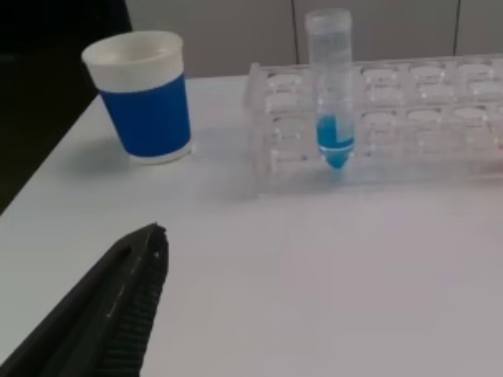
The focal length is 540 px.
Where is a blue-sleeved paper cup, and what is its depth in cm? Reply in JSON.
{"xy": [126, 68], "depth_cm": 39.7}
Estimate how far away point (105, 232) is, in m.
0.393
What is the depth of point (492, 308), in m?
0.313
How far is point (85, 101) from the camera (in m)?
2.437
